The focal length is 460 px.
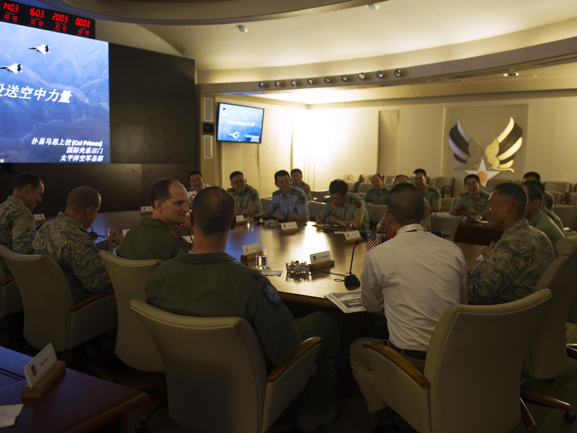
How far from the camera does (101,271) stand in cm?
300

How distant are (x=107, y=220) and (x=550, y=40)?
725 cm

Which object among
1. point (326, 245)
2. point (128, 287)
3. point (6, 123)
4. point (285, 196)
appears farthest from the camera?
point (6, 123)

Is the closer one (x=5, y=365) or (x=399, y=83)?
(x=5, y=365)

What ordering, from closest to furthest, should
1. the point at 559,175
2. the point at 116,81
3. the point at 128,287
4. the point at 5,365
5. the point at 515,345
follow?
the point at 5,365 < the point at 515,345 < the point at 128,287 < the point at 116,81 < the point at 559,175

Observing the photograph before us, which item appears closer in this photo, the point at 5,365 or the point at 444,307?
the point at 5,365

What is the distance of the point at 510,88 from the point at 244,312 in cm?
1106

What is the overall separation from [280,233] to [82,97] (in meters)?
5.61

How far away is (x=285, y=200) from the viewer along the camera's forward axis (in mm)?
6263

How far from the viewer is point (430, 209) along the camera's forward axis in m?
6.46

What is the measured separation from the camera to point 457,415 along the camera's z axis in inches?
74.4

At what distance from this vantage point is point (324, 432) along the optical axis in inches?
101

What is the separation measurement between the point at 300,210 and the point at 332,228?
127 cm

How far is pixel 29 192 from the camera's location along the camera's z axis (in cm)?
399

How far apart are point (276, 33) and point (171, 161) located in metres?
3.43

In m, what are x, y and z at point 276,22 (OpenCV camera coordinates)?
(-0.23, -3.72, 8.93)

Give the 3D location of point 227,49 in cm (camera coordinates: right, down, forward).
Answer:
(-136, -368, 1025)

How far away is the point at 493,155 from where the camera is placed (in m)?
11.5

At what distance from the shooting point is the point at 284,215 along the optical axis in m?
5.83

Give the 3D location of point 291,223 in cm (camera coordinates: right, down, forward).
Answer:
(3, 7, 497)

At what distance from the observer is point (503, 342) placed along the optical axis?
1863mm

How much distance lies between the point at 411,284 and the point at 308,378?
788mm
